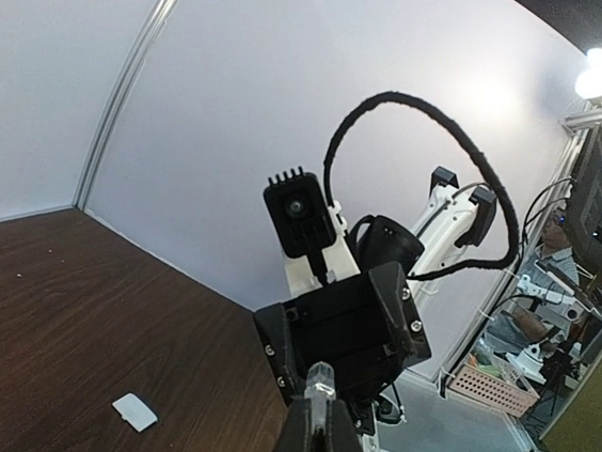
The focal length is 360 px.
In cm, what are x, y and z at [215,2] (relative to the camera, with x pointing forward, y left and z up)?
(74.3, 21.3, 54.0)

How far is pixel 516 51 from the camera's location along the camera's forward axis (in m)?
0.672

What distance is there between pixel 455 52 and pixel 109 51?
0.781 meters

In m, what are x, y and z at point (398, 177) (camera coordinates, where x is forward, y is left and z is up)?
(0.740, -0.207, 0.102)

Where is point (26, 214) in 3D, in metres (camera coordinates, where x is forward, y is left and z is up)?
(0.605, 0.578, 0.025)

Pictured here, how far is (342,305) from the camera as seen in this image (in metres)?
0.223

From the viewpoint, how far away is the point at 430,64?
0.705 meters

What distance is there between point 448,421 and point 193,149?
82.1 centimetres

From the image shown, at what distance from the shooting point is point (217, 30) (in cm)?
75.1

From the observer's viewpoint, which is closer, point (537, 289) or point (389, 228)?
point (389, 228)

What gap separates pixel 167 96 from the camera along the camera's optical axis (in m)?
0.782

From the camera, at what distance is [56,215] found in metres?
0.678

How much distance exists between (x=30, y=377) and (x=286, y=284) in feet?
1.848

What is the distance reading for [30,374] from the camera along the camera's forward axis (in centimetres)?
31.1

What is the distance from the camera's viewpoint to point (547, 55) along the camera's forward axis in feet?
2.166

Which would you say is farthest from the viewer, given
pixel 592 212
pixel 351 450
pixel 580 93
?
pixel 592 212

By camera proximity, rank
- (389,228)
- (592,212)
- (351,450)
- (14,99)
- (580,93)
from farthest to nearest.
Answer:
(592,212) > (580,93) > (14,99) > (389,228) > (351,450)

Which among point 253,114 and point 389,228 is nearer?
point 389,228

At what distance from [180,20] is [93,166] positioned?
423 millimetres

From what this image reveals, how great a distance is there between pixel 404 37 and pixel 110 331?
31.60 inches

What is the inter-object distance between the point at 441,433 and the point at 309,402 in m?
0.669

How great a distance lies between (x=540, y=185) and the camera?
70.4 centimetres

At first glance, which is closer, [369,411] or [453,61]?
[369,411]
